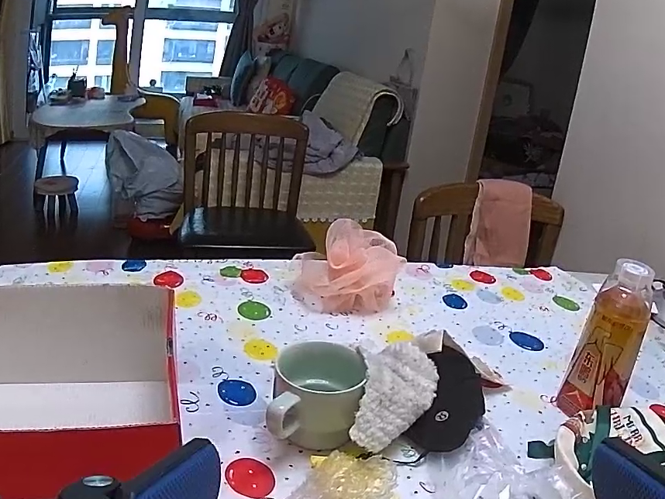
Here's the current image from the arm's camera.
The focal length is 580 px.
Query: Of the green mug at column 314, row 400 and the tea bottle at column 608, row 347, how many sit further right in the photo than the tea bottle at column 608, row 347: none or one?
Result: none
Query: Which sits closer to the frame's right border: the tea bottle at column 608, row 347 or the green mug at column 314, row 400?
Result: the tea bottle
